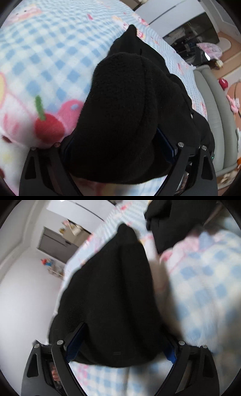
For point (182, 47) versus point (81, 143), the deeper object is point (182, 47).
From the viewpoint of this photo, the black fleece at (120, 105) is 7.5 cm away.
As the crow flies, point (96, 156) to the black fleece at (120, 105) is 4.8 cm.
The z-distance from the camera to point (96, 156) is 6.7 cm.
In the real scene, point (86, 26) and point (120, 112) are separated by 25.1 cm, point to point.
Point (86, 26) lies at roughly 17.6 cm from the camera.
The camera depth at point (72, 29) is 14.1 cm.
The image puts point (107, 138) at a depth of 7.0 cm.
